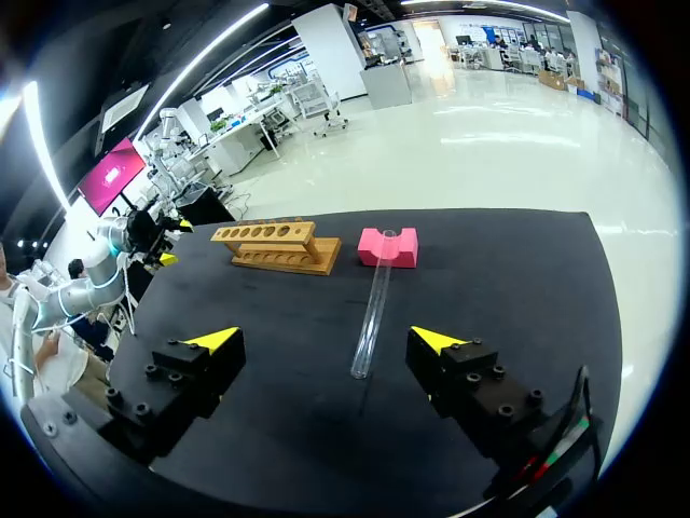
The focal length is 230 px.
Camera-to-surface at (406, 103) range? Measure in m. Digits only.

2.95

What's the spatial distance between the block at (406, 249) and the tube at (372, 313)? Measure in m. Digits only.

0.09

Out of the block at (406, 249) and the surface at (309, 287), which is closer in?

block at (406, 249)

